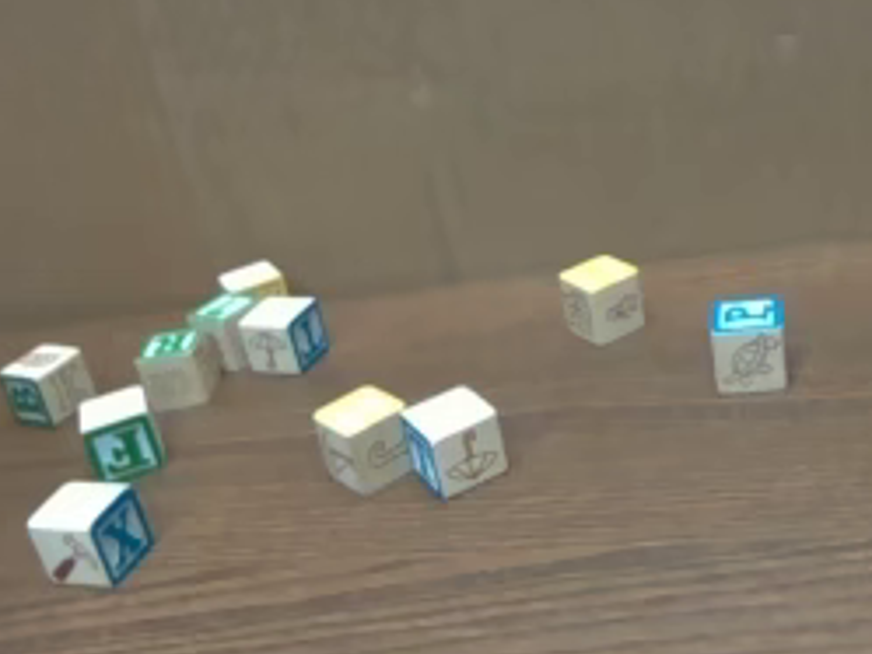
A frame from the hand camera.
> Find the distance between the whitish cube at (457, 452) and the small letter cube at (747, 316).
13.7 cm
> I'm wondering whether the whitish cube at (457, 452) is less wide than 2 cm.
no
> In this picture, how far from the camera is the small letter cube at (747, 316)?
48.3 cm
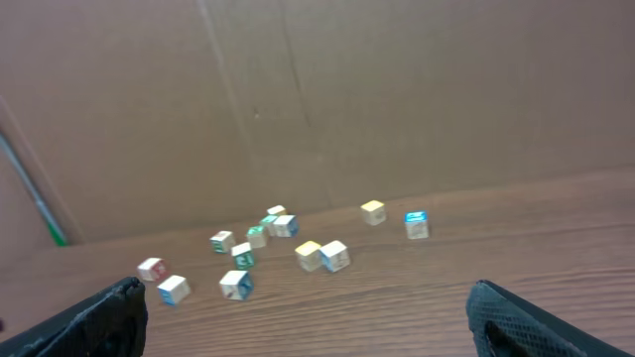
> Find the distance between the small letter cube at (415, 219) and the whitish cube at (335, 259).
13.2 cm
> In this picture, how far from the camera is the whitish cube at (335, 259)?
45.7 cm
